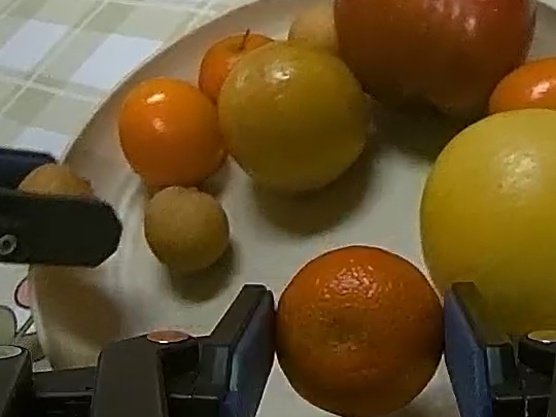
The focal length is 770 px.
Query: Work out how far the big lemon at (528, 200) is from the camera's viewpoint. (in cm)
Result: 17.2 centimetres
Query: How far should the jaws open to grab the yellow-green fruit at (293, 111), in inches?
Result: 1.8 inches
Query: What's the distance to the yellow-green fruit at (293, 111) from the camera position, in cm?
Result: 22.8 centimetres
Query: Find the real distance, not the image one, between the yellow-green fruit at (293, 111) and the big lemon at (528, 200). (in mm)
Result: 83 millimetres
